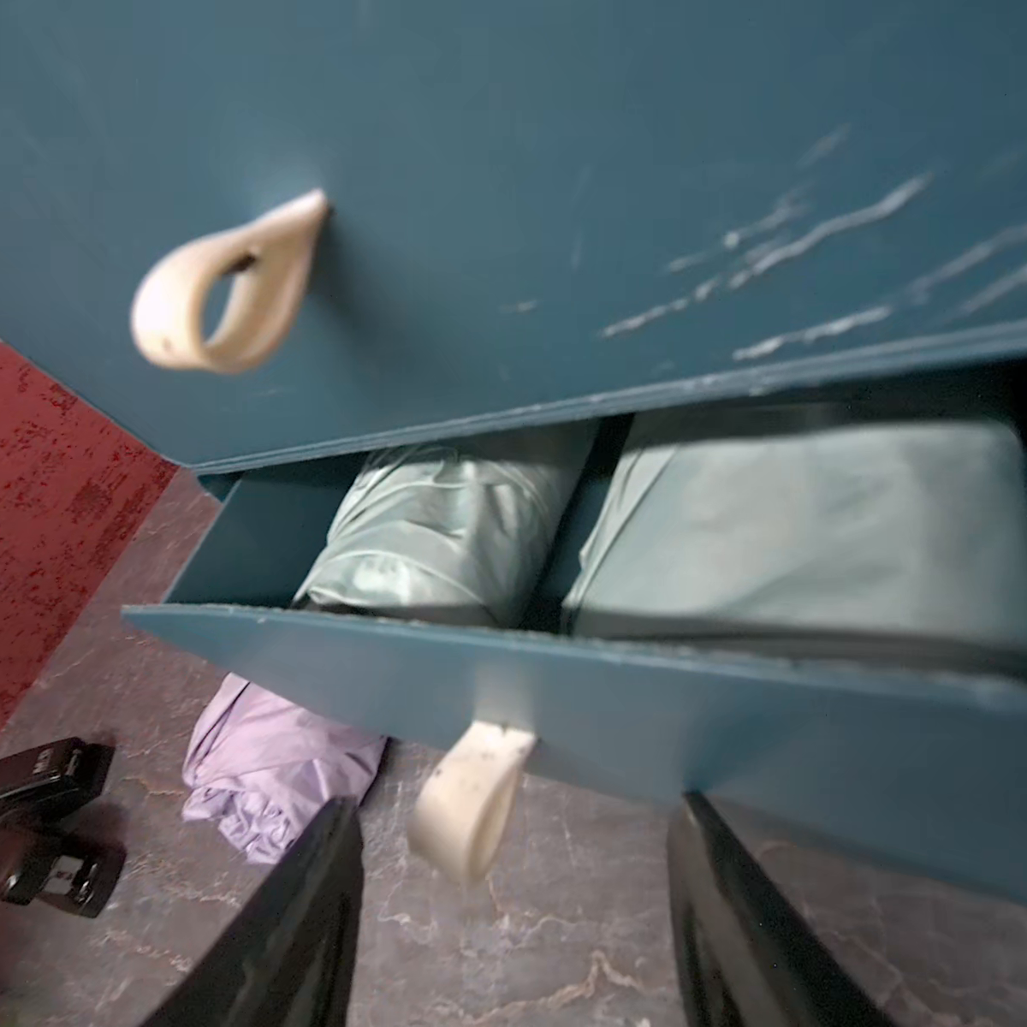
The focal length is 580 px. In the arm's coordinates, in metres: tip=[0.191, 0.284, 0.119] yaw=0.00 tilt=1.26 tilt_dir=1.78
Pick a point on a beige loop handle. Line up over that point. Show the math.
Beige loop handle: pixel (468, 801)
Where the gripper would land: (509, 831)
Gap right in the picture ≈ -0.005 m
Gap up in the picture ≈ 0.004 m
Picture right, in the arm's axes = (cos(yaw), sin(yaw)) = (cos(0.00), sin(0.00)) = (1.000, 0.000)
Picture up, in the arm's axes = (-sin(yaw), cos(yaw)) = (0.000, 1.000)
Move = gap right · picture right + gap up · picture up = -0.005 · (1.000, 0.000) + 0.004 · (0.000, 1.000) = (-0.005, 0.004) m
New position = tip + move = (0.191, 0.284) + (-0.005, 0.004) = (0.186, 0.288) m
Length of the move = √((-0.005)² + 0.004²) = 0.006 m
Lined up before moving (within 0.02 m)? 0.006 < 0.02, so yes
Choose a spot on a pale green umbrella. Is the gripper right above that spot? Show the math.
Pale green umbrella: pixel (442, 533)
Where the gripper would land: (509, 831)
Gap right in the picture ≈ -0.009 m
Gap up in the picture ≈ 0.054 m
Picture right, in the arm's axes = (cos(yaw), sin(yaw)) = (cos(0.00), sin(0.00)) = (1.000, 0.000)
Picture up, in the arm's axes = (-sin(yaw), cos(yaw)) = (0.000, 1.000)
Move = gap right · picture right + gap up · picture up = -0.009 · (1.000, 0.000) + 0.054 · (0.000, 1.000) = (-0.009, 0.054) m
New position = tip + move = (0.191, 0.284) + (-0.009, 0.054) = (0.182, 0.338) m
Length of the move = √((-0.009)² + 0.054²) = 0.055 m
Lined up (within 0.02 m)? 0.055 ≥ 0.02, so no
